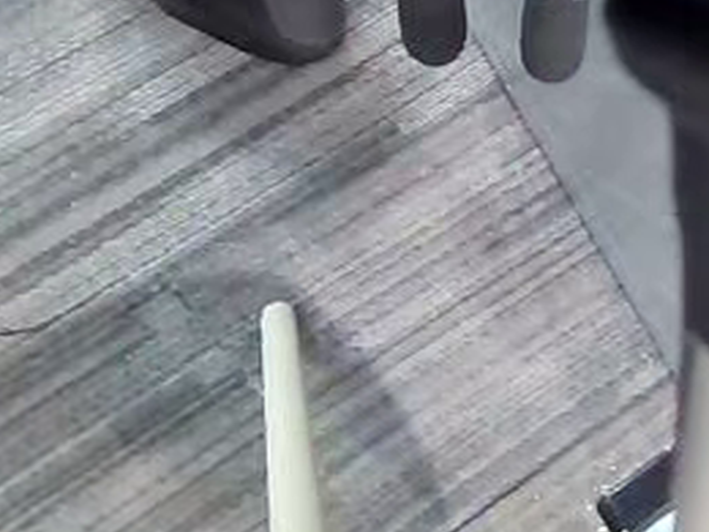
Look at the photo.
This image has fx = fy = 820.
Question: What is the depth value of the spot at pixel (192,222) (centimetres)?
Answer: Approx. 57.1 centimetres

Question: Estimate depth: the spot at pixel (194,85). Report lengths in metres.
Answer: Approx. 0.548 metres

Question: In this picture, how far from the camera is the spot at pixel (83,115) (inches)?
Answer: Approx. 21.7 inches

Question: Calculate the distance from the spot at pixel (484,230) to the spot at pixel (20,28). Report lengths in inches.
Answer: Approx. 12.4 inches

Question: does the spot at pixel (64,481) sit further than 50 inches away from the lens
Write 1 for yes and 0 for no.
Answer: 0

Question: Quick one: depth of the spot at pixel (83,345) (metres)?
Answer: Approx. 0.589 metres

